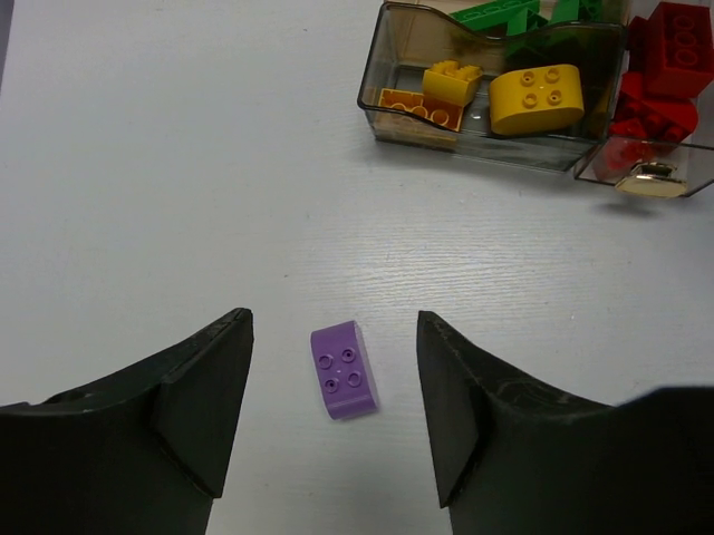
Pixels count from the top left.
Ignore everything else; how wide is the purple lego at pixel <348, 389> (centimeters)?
roughly 3.5 cm
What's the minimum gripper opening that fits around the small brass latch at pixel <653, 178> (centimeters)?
2.3 cm or so.
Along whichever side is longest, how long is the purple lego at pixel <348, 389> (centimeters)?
I make the purple lego at pixel <348, 389> about 6.1 cm.
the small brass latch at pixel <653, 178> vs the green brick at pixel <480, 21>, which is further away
The green brick is more distant.
